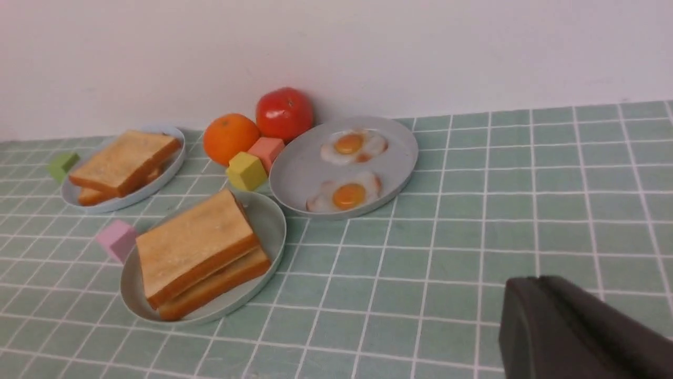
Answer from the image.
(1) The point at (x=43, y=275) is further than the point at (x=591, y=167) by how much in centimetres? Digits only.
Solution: 9.1
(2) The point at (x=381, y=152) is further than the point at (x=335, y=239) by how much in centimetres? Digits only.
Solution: 8.6
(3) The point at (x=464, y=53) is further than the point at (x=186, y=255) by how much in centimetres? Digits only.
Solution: 9.2
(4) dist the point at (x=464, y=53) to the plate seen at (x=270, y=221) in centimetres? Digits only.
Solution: 30.3
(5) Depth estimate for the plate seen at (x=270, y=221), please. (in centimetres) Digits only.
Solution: 54.8
